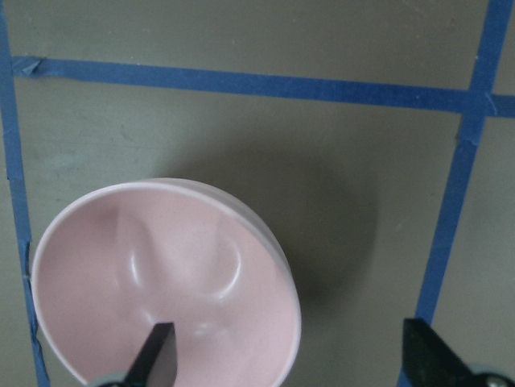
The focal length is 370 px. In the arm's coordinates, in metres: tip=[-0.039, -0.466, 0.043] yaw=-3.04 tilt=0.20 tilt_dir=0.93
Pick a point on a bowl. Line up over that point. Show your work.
Bowl: pixel (140, 254)
Spot straight below the gripper: (287, 329)
Error right in the picture ≈ -0.087 m
Error up in the picture ≈ 0.012 m
Picture right, in the arm's axes = (cos(yaw), sin(yaw)) = (cos(-3.04), sin(-3.04)) = (-0.995, -0.101)
Picture up, in the arm's axes = (-sin(yaw), cos(yaw)) = (0.101, -0.995)
Move = error right × picture right + error up × picture up = -0.087 × (-0.995, -0.101) + 0.012 × (0.101, -0.995) = (0.088, -0.003) m
Goal = tip + move = (-0.039, -0.466) + (0.088, -0.003) = (0.049, -0.469) m
Distance to move = √(0.088² + (-0.003)²) = 0.088 m
Lined up before moving (within 0.02 m)? 0.088 ≥ 0.02, so no
